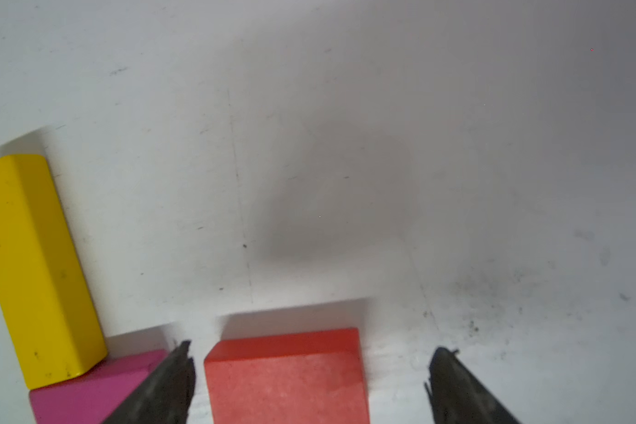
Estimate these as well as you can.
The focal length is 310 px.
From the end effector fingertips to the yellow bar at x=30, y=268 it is 12cm.
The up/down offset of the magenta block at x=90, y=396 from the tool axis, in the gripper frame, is 4cm down.
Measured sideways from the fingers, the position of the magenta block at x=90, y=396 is 9cm left.
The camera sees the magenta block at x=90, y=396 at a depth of 13cm.
